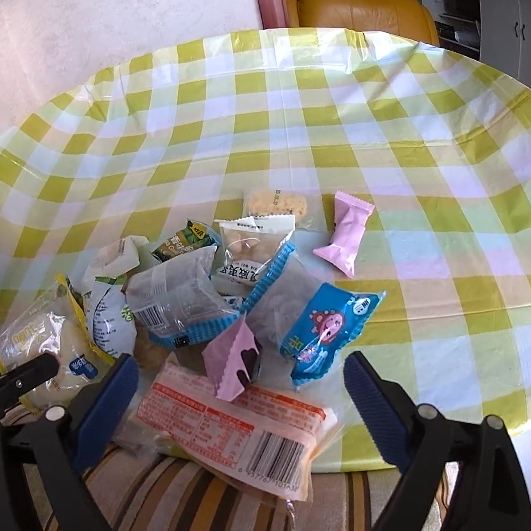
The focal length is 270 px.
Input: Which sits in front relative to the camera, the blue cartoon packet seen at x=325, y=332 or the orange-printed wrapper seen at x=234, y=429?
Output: the orange-printed wrapper
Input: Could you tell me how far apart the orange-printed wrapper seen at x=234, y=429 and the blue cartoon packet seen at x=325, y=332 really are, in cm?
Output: 7.2 centimetres
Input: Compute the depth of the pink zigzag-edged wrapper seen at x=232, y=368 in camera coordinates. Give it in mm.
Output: 112 millimetres
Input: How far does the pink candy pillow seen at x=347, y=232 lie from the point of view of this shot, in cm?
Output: 20.7 centimetres
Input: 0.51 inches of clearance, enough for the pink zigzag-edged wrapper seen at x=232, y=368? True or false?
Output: false
